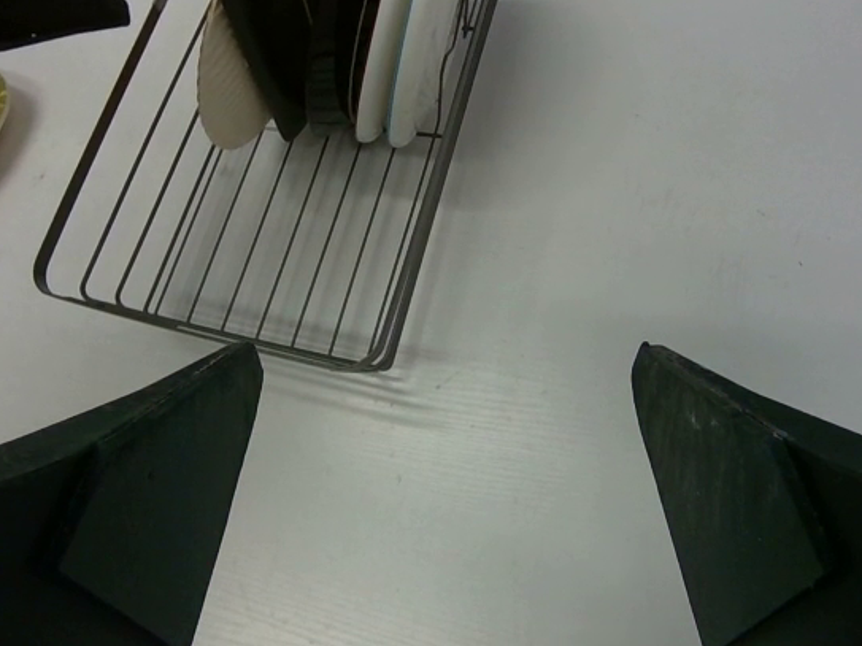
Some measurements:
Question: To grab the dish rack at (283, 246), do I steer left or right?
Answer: left

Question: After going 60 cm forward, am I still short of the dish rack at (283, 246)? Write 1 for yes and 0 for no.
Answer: 0

